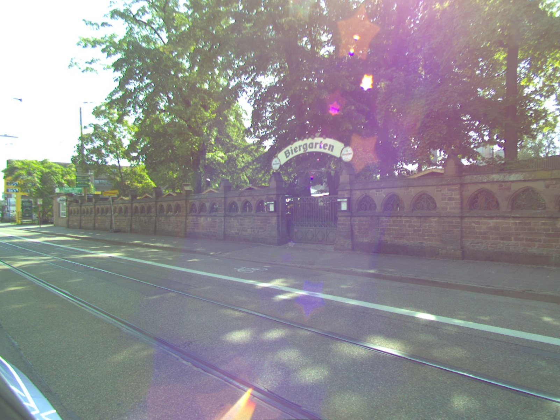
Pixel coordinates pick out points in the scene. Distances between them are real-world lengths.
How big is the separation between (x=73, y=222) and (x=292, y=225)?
86.3ft

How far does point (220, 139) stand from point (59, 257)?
1705 centimetres

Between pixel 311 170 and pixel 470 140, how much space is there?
829cm

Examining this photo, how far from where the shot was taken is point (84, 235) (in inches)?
1018

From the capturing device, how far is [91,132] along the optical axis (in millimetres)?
30593

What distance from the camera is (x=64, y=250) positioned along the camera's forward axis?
623 inches

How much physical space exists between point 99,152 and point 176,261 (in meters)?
22.0

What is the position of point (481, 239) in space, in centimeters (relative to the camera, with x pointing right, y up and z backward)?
(518, -73, -873)

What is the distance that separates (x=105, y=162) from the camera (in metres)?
30.3

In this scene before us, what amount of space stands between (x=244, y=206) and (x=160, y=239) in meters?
6.58

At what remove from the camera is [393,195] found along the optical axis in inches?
424

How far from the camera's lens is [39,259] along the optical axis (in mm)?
12305

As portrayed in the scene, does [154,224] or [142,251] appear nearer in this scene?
[142,251]

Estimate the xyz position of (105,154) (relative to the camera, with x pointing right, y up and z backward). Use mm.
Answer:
(-14835, 4566, -30538)

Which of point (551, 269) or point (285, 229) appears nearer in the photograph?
point (551, 269)

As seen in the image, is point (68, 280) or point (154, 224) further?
point (154, 224)

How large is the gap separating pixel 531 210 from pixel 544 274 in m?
1.71

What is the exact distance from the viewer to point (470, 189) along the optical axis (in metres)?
8.96

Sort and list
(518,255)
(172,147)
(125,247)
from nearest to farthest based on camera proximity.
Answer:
(518,255), (125,247), (172,147)

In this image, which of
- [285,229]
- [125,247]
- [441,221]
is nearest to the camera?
[441,221]

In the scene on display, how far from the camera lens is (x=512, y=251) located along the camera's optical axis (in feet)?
27.2

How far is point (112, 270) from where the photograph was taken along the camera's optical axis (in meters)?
9.58

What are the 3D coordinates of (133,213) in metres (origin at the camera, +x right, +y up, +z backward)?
(-9.81, -0.24, -24.02)
